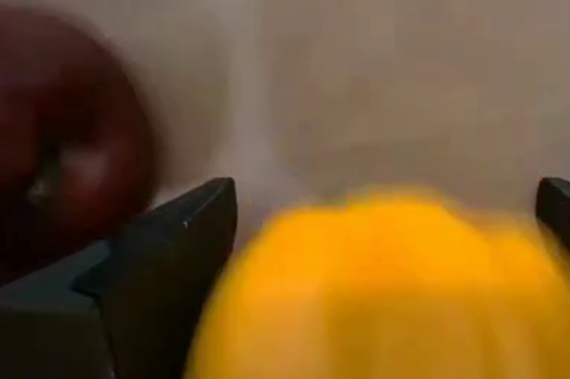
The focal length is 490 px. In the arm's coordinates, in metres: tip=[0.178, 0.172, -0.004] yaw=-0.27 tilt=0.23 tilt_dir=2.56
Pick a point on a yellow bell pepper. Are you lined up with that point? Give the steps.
Yellow bell pepper: at (391, 296)
Spot straight below the gripper: (393, 203)
Offset right in the picture ≈ 0.005 m
Offset up in the picture ≈ 0.004 m
Picture right, in the arm's axes = (cos(yaw), sin(yaw)) = (cos(-0.27), sin(-0.27)) = (0.964, -0.267)
Picture up, in the arm's axes = (-sin(yaw), cos(yaw)) = (0.267, 0.964)
Move = offset right · picture right + offset up · picture up = 0.005 · (0.964, -0.267) + 0.004 · (0.267, 0.964) = (0.006, 0.003) m
Goal = tip + move = (0.178, 0.172) + (0.006, 0.003) = (0.184, 0.175) m
Length of the move = √(0.006² + 0.003²) = 0.007 m
Lined up (within 0.02 m)? 0.007 < 0.02, so yes
